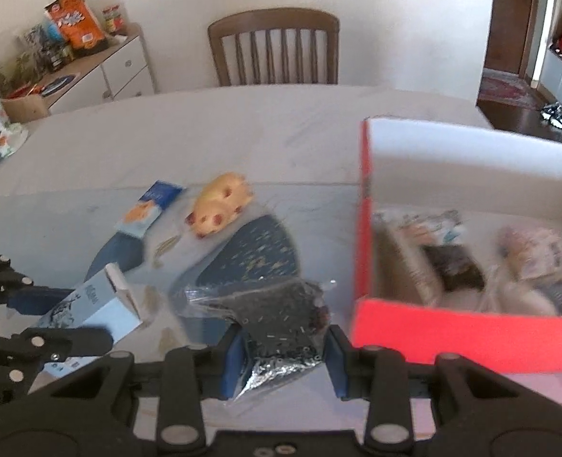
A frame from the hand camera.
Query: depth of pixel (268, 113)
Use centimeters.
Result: 57.8 cm
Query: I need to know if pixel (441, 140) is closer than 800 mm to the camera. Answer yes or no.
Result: yes
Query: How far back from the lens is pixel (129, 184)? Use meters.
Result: 0.485 m
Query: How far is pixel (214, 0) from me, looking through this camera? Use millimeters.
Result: 1072 mm
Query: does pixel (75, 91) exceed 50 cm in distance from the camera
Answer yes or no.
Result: yes
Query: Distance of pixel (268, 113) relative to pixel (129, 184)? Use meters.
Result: 0.253 m
